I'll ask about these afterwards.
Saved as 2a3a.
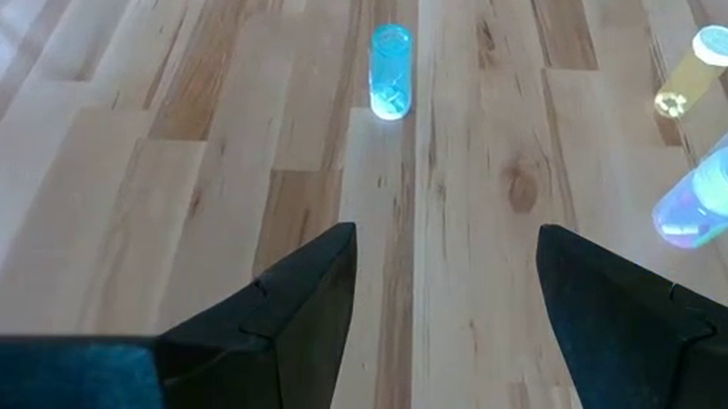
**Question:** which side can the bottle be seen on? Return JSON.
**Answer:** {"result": "right"}

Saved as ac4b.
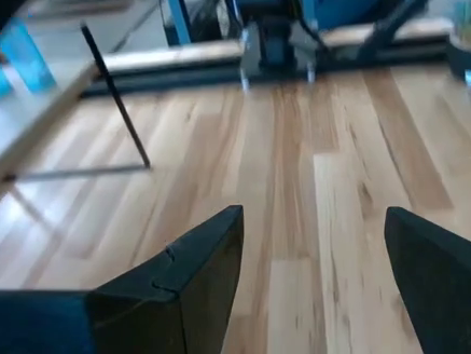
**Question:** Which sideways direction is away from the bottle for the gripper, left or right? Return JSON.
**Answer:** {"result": "right"}

